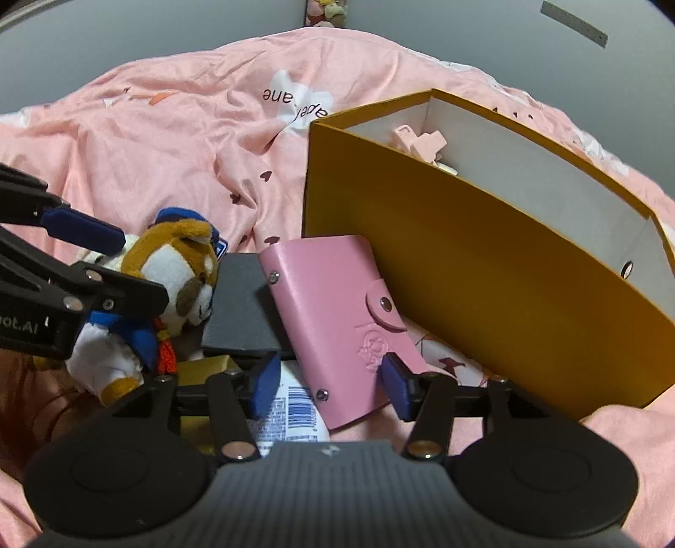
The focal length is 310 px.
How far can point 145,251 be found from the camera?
137mm

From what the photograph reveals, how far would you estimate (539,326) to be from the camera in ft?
0.507

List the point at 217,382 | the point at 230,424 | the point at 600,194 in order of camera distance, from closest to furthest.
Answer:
1. the point at 230,424
2. the point at 217,382
3. the point at 600,194

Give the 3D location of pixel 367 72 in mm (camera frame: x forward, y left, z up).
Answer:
(388, -41, 320)

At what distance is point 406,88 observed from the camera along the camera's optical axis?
386 mm

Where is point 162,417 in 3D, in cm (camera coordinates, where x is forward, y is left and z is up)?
(6.2, 4.3, -3.2)

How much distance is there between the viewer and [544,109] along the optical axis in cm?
63.0

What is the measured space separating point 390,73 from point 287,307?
0.430 meters

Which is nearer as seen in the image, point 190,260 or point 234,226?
point 190,260

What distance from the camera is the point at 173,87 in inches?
14.09

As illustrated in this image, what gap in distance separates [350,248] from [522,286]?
105mm

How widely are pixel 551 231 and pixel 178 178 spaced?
26.9 centimetres

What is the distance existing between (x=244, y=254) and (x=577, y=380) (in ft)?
0.780

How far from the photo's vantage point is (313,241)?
0.594 feet

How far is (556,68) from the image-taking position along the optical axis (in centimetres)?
112.4

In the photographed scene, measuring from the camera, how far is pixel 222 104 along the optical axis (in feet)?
1.208

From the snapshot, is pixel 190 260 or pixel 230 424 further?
pixel 190 260

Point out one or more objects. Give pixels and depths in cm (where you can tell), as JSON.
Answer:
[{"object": "pink card wallet", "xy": [337, 312], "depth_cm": 17.0}, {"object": "black flat case", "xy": [242, 312], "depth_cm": 18.1}, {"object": "white tube", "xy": [291, 409], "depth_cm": 14.8}, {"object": "gold box", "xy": [202, 369]}, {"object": "orange box", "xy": [484, 269], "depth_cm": 16.0}]
